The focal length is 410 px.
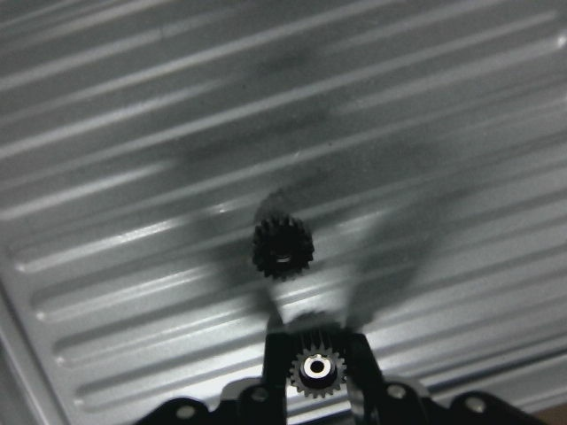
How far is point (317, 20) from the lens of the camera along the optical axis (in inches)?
5.23

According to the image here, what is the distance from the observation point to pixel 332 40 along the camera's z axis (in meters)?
0.134

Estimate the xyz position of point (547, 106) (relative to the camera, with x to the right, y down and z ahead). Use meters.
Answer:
(0.090, -0.036, 0.141)

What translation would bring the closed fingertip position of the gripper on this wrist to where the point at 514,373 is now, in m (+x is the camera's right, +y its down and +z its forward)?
(0.079, 0.006, 0.002)

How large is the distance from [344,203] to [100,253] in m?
0.089

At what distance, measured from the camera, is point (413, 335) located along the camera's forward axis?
0.518 ft

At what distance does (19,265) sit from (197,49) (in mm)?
99

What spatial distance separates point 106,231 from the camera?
5.73 inches

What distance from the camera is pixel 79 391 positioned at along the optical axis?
15.9 centimetres

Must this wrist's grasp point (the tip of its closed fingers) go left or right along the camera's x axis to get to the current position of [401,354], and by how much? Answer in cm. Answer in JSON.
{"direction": "right", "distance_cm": 3.3}

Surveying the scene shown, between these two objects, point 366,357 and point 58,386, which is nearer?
point 366,357

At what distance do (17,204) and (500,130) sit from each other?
0.555 ft

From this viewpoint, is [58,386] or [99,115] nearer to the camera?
[99,115]

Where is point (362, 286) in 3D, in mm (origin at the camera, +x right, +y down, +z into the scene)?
(29, 27, 153)

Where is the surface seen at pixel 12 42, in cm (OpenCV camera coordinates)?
(-8.7, -5.5, 13.1)

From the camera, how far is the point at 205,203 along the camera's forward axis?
144 mm

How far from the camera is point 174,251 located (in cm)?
14.8

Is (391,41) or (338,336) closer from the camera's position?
(391,41)

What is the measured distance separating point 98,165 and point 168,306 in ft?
0.185

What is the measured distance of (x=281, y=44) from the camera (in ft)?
0.440

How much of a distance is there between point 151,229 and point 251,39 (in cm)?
7.3

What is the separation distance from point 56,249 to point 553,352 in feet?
0.632

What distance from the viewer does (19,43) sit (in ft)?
0.431

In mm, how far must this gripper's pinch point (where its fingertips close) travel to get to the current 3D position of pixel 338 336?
14
